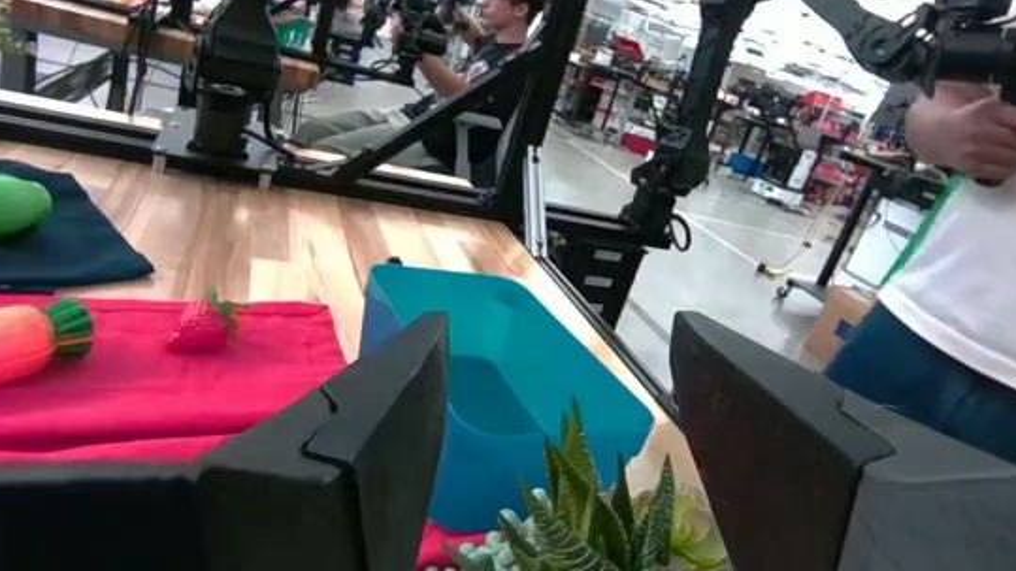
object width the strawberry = 3.2 centimetres
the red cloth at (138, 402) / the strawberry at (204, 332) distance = 6.8 centimetres
